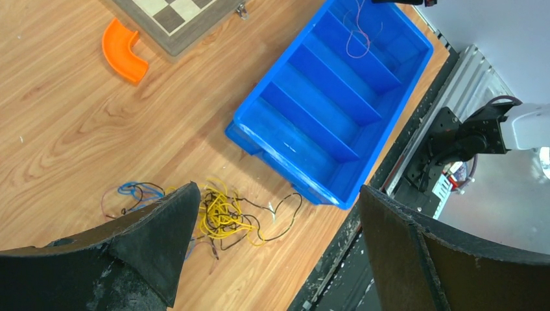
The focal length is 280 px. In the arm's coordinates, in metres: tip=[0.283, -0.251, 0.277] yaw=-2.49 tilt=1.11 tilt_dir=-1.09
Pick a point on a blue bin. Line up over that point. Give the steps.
Blue bin: at (325, 92)
Where the gripper would land: (216, 203)
Offset right in the image: about 0.173 m
Offset up in the image: about 0.190 m
Image right, in the arm's axes = (cos(yaw), sin(yaw)) = (cos(-2.49), sin(-2.49)) = (-0.795, -0.606)
Image up, in the arm's axes = (-sin(yaw), cos(yaw)) = (0.606, -0.795)
Move = offset right * image right + offset up * image up = 0.173 * (-0.795, -0.606) + 0.190 * (0.606, -0.795) = (-0.022, -0.256) m
New position = tip + move = (0.283, -0.251) + (-0.022, -0.256) = (0.261, -0.507) m
Length of the move = sqrt((-0.022)^2 + (-0.256)^2) = 0.257 m
Lined up before the move (within 0.02 m)? 0.257 >= 0.02, so no
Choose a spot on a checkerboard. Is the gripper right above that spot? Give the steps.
Checkerboard: at (174, 21)
Where the gripper would land: (216, 203)
Offset right in the image: about -0.073 m
Offset up in the image: about 0.247 m
Image right, in the arm's axes = (cos(yaw), sin(yaw)) = (cos(-2.49), sin(-2.49)) = (-0.795, -0.606)
Image up, in the arm's axes = (-sin(yaw), cos(yaw)) = (0.606, -0.795)
Move = offset right * image right + offset up * image up = -0.073 * (-0.795, -0.606) + 0.247 * (0.606, -0.795) = (0.208, -0.152) m
New position = tip + move = (0.283, -0.251) + (0.208, -0.152) = (0.491, -0.403) m
Length of the move = sqrt(0.208^2 + (-0.152)^2) = 0.258 m
Lined up (within 0.02 m)? 0.258 >= 0.02, so no
